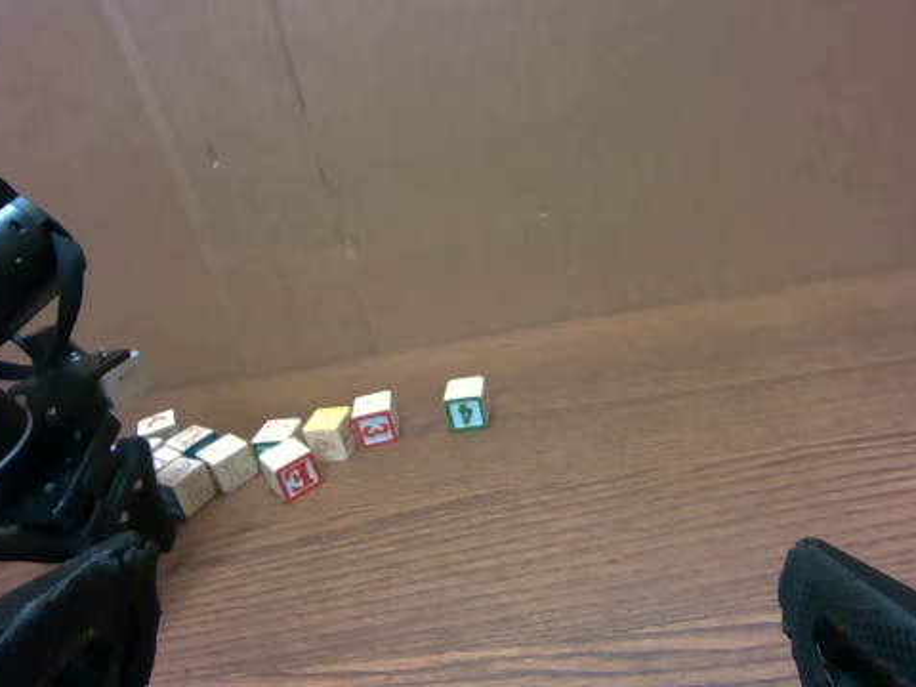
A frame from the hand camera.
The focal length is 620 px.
Question: How far apart are the fingertips and the red-lettered cube near (289,460)?
Answer: Around 37.4 centimetres.

Question: Does aligning the hand with the green-faced cube near (466,411) involve moving right?
Answer: Nope.

